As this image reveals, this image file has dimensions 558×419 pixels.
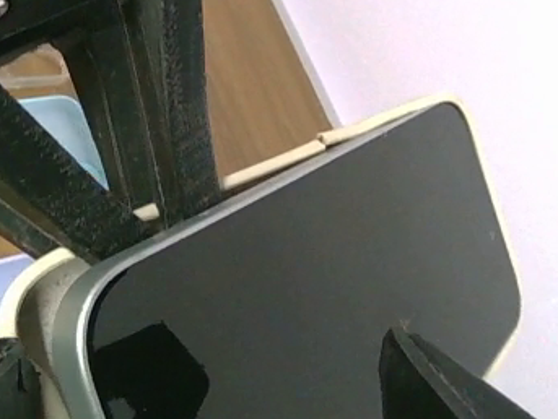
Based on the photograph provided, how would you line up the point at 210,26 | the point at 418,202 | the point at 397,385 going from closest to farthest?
1. the point at 397,385
2. the point at 418,202
3. the point at 210,26

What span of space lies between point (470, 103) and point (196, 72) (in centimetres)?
46.2

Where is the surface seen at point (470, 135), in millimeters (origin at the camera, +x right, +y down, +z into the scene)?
(55, -22, 190)

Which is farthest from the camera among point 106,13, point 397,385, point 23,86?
point 23,86

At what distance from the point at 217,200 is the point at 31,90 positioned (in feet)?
1.111

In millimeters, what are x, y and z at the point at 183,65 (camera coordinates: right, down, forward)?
(-17, -26, 110)

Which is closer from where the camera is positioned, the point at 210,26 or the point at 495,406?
the point at 495,406

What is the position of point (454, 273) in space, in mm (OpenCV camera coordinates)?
(44, 16, 169)

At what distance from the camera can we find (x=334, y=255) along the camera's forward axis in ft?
0.426

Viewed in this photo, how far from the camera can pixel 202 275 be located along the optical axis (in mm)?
102

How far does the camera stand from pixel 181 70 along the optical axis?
0.362 ft

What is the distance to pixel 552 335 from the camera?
532 mm

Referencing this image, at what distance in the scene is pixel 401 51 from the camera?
1.869 ft

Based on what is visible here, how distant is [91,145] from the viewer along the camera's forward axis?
1.385ft

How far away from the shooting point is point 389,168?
0.152 metres

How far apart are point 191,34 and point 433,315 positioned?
89 millimetres

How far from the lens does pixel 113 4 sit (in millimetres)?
113

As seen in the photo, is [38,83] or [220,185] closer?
[220,185]

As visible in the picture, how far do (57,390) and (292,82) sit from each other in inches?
20.48

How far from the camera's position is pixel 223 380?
102mm

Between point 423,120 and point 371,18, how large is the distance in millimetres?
442

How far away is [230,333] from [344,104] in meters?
0.539

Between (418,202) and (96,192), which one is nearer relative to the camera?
(96,192)
